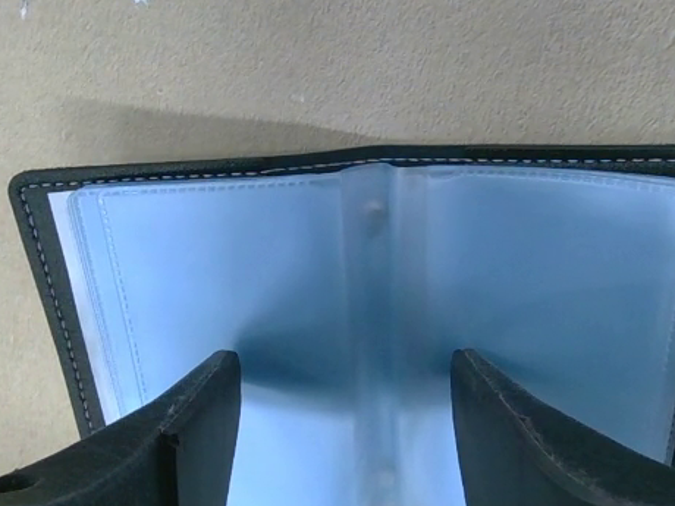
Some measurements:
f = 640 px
Operator: Is the gap between the camera and the point at x=504, y=138 smaller than 8 centimeters? Reply YES or NO.
Robot: NO
Operator: How far does the point at x=671, y=342 lie from the point of view of this shot in cm?
Robot: 13.2 centimeters
Operator: From this vantage point, how far off is the point at x=264, y=360 in cm?
Robot: 15.3 centimeters
